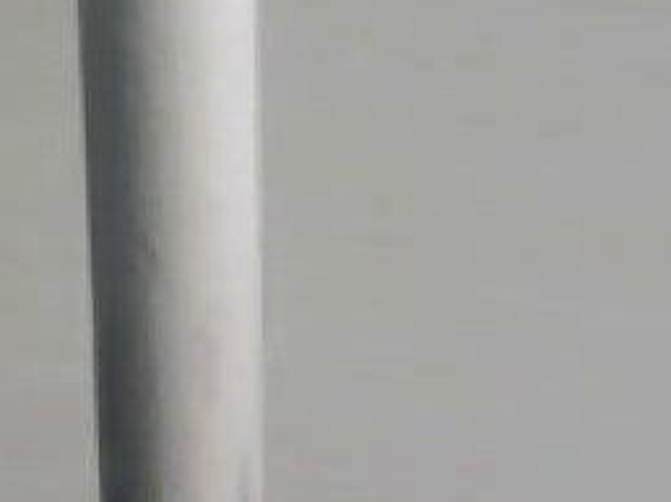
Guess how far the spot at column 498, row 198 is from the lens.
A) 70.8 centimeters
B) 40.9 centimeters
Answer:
B
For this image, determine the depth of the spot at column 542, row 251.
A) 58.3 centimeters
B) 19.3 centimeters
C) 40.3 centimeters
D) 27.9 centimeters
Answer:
C
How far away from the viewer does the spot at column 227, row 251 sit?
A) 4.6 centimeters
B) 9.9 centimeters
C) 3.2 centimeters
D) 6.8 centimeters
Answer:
B
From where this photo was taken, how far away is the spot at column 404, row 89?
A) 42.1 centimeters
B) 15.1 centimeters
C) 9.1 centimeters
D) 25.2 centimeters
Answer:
A
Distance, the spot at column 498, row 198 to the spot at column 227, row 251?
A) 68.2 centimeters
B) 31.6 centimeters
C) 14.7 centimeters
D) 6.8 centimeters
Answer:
B
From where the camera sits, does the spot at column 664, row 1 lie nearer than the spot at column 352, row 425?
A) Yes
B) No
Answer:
B
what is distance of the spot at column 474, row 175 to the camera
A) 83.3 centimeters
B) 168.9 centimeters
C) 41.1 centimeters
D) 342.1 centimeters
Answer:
C
